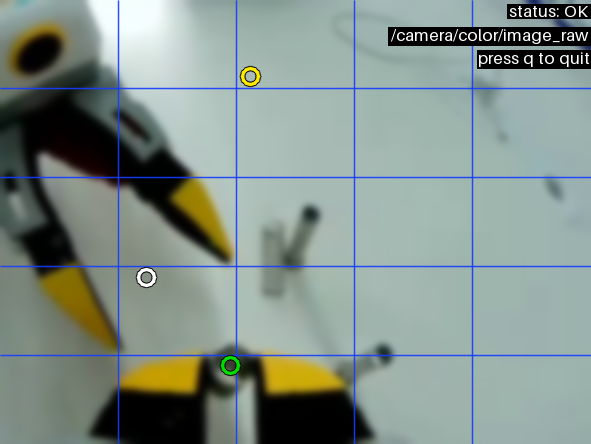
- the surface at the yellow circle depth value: 370 mm
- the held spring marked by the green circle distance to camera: 124 mm
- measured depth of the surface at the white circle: 222 mm
